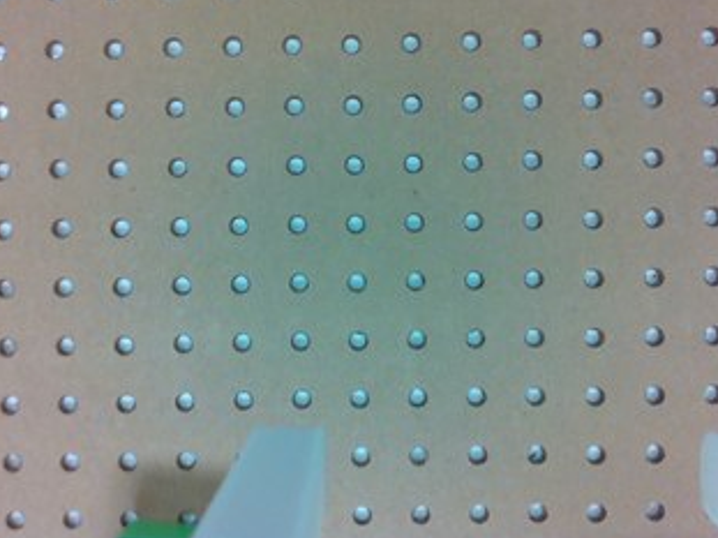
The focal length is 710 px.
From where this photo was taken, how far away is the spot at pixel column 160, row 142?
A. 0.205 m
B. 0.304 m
B

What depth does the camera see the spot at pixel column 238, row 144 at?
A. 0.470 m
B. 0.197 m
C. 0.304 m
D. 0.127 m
C

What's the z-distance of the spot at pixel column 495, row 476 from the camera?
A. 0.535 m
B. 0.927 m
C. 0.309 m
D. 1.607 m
C

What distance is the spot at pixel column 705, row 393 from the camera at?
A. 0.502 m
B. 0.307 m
B

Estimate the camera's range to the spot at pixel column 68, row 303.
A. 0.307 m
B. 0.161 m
A

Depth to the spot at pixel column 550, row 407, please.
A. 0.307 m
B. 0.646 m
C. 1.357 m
A

